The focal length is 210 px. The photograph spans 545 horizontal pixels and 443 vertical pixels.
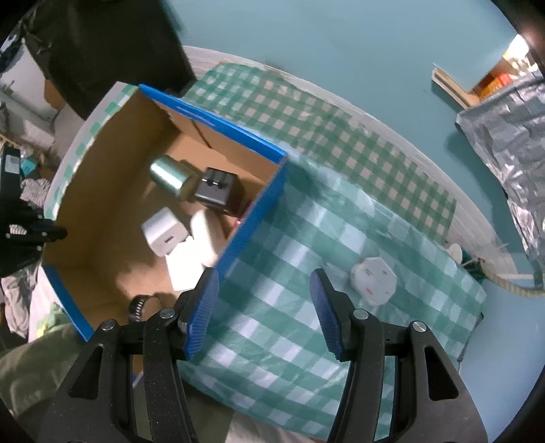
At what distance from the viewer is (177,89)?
0.915 m

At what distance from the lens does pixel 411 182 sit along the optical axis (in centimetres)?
60.0

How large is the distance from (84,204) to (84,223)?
34 millimetres

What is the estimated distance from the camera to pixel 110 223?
289 millimetres

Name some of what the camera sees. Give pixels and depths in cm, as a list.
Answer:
- white octagonal adapter (374, 280): 23.7 cm
- checked cloth (290, 245): 27.1 cm

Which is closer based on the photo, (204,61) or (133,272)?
(133,272)

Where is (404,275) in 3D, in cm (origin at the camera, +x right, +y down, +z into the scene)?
(20.8, 8.1, 25.2)

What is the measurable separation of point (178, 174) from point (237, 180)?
8.4cm

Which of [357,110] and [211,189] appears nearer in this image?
[211,189]

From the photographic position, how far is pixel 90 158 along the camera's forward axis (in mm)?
199

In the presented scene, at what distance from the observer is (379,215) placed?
0.268 meters

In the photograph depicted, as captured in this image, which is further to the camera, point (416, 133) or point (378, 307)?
point (416, 133)

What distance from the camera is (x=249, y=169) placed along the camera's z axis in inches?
10.48

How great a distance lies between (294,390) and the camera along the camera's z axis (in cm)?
23.6

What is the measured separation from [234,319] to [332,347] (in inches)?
8.50

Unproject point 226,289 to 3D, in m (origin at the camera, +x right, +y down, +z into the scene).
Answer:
(-0.050, 0.092, 0.266)

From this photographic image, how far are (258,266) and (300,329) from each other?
104mm

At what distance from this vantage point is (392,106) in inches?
19.26
